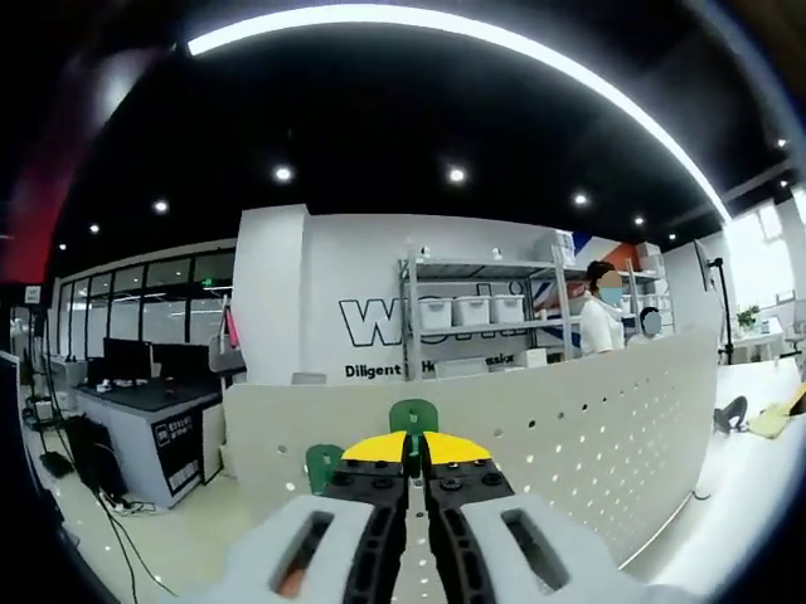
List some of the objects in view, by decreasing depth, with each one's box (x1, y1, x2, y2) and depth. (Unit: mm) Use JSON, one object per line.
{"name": "white storage bin", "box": [533, 229, 576, 267], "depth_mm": 2539}
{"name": "white storage bin", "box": [515, 349, 548, 369], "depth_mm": 2278}
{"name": "white storage bin", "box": [490, 294, 524, 325], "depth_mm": 2192}
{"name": "white storage bin", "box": [453, 296, 490, 326], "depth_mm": 2166}
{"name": "white storage bin", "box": [434, 357, 490, 379], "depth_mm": 2161}
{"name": "white storage bin", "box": [419, 298, 452, 331], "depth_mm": 2129}
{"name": "grey metal shelf", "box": [398, 249, 659, 380], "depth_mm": 2034}

